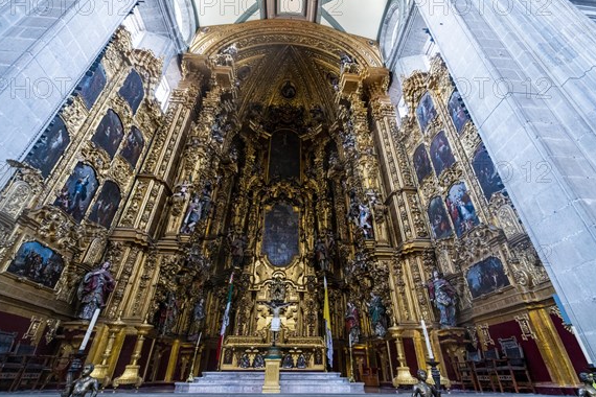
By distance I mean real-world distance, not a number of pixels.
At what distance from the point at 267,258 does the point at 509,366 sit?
11057mm

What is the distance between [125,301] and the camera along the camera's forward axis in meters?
7.93

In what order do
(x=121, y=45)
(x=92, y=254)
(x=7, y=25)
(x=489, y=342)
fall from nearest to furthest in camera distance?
(x=7, y=25), (x=489, y=342), (x=92, y=254), (x=121, y=45)

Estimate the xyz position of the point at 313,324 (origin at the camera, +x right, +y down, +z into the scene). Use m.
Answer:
(0.70, 5.71, 12.54)

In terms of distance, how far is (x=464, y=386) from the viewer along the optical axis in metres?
6.58

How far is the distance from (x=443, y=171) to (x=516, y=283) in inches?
161

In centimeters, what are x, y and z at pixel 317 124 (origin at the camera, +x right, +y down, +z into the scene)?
(128, -479, 1813)

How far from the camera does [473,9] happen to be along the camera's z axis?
231 inches

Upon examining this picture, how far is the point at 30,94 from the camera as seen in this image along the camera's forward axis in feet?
15.0

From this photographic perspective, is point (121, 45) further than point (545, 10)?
Yes

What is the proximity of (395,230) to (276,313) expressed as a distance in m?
5.24

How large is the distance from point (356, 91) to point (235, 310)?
1228cm

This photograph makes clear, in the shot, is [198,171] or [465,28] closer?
[465,28]

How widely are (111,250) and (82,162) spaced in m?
2.58

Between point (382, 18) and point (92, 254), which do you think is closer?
point (92, 254)

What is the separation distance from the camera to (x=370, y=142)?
41.6 feet

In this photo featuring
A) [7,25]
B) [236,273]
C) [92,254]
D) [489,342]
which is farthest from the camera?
[236,273]

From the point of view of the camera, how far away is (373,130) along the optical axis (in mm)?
13283

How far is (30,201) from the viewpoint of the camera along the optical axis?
5.96 m

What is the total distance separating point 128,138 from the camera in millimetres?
9642

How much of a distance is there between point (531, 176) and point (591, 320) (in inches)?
72.3

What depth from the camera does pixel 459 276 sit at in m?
7.77

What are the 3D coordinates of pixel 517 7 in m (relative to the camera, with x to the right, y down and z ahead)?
(4.21, -3.66, 5.30)
